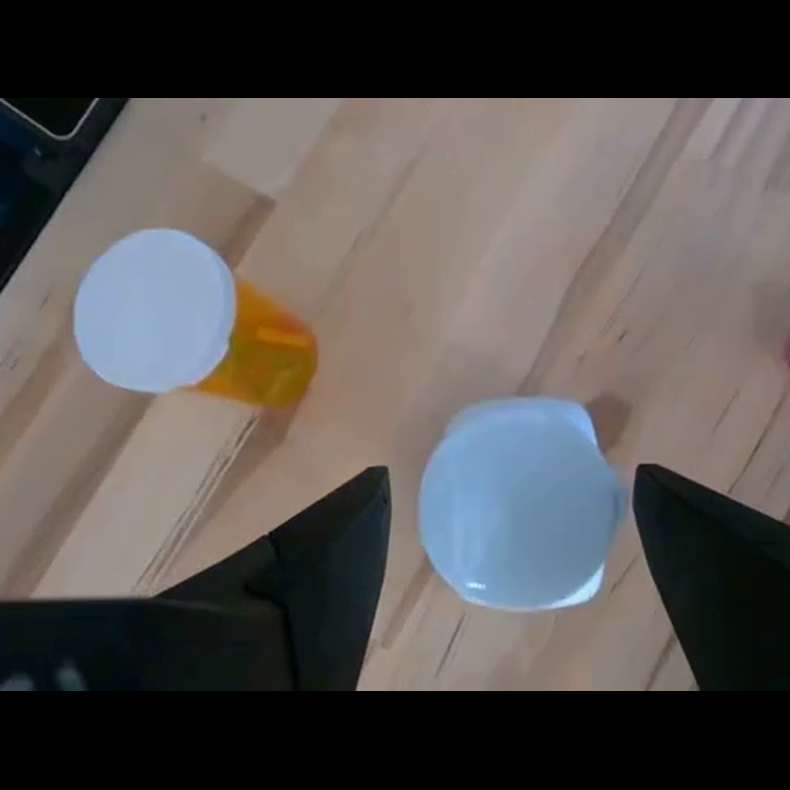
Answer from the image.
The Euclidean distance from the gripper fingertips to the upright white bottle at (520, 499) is 10 mm.
